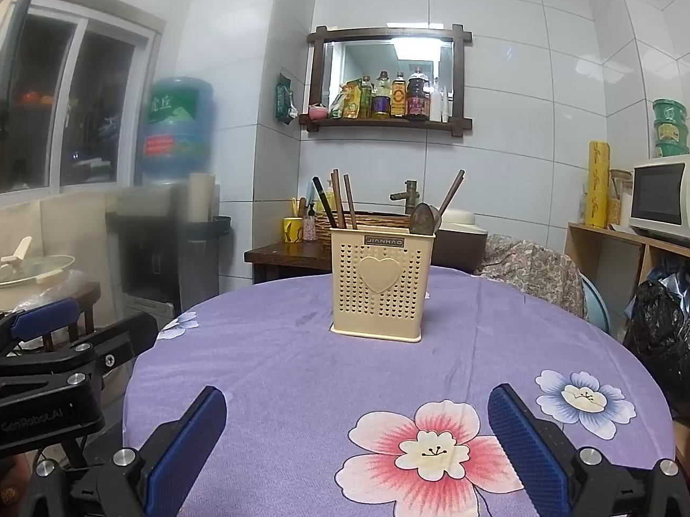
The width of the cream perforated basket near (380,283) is 13cm.
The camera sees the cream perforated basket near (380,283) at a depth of 45cm.
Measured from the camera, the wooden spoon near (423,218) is 43cm away.
